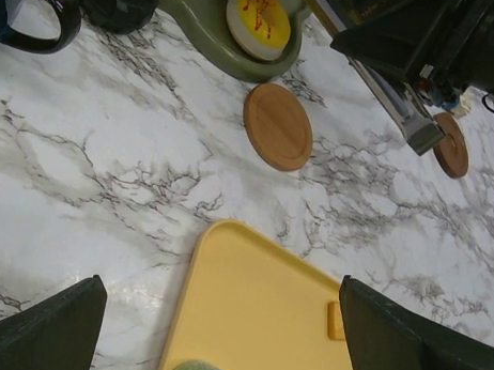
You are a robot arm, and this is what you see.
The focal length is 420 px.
> With respect to the gripper, is the yellow-iced toy doughnut located on the left or on the right?
Right
> Tell me the along-axis distance from the gripper's tips to the yellow-iced toy doughnut. [cm] A rough figure will do.
32 cm
